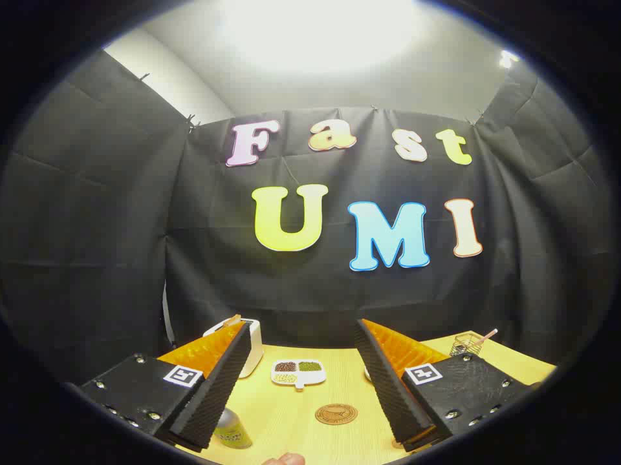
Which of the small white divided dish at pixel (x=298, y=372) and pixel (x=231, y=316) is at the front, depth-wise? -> The small white divided dish at pixel (x=298, y=372) is closer to the camera.
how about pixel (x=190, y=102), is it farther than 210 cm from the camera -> nope
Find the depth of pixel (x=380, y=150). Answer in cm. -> Somewhere near 87.1 cm.
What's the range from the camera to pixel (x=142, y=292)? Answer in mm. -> 643 mm from the camera.
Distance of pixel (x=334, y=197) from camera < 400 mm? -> nope
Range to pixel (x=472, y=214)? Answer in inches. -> Depth: 30.1 in.
